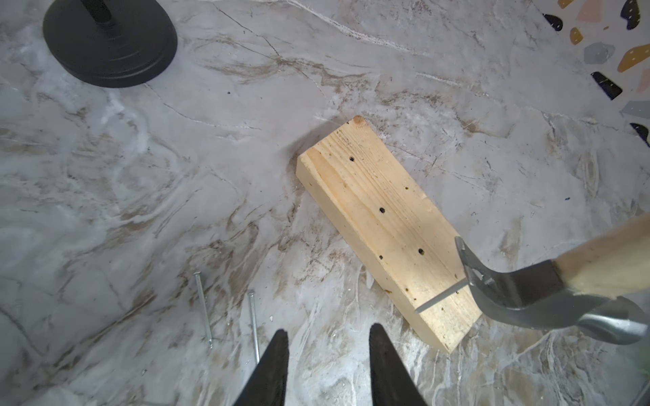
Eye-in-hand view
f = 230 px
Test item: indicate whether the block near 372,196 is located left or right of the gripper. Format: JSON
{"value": "right"}
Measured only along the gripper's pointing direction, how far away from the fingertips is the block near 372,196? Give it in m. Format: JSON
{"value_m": 0.126}
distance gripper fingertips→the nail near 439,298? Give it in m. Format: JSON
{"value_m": 0.141}
